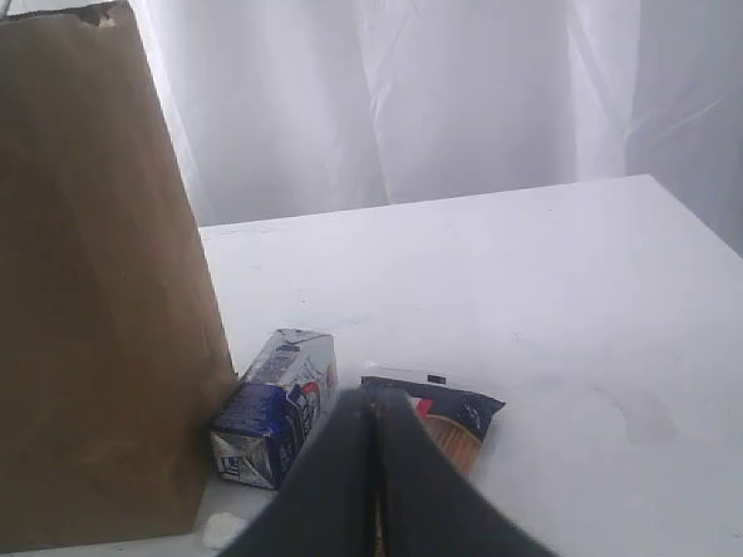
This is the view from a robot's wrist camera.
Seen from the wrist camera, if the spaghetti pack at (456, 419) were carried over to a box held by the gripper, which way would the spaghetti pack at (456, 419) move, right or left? left
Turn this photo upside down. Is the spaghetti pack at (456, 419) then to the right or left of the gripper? left
